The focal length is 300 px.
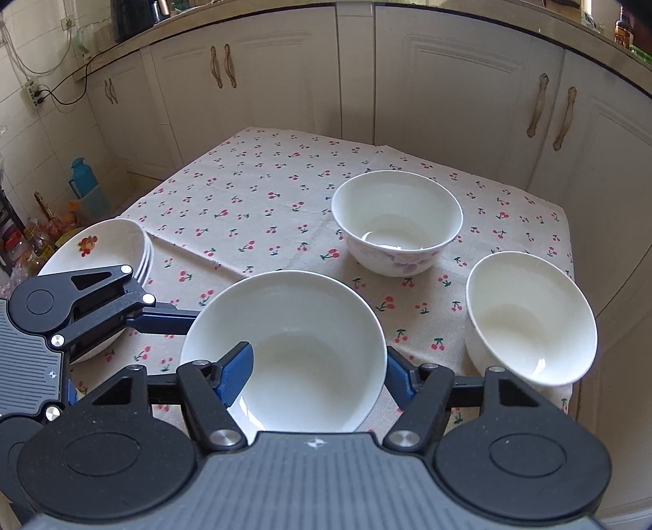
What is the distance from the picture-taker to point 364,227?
0.293 meters

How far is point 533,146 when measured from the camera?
452 mm

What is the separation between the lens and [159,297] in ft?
0.881

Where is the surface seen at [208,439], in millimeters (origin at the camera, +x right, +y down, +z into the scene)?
(-23, 35, 56)

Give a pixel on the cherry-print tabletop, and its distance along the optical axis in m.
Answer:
[253,195], 0.361 m

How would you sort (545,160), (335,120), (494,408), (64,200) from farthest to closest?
(64,200) > (335,120) > (545,160) > (494,408)

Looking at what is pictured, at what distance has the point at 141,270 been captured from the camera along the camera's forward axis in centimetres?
23.2

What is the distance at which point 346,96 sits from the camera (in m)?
0.609

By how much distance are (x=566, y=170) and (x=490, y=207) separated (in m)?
0.351

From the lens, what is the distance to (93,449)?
43 millimetres

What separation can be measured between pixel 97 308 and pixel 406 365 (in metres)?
0.167

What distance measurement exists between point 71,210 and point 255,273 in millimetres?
1629

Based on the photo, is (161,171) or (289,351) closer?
(289,351)

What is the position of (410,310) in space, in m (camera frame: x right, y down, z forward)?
(0.076, 0.024, 0.235)

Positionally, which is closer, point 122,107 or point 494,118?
point 494,118

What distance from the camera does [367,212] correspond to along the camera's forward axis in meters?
0.287

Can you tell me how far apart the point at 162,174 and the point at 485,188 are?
1.403 metres

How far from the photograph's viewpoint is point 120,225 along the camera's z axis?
28.7cm
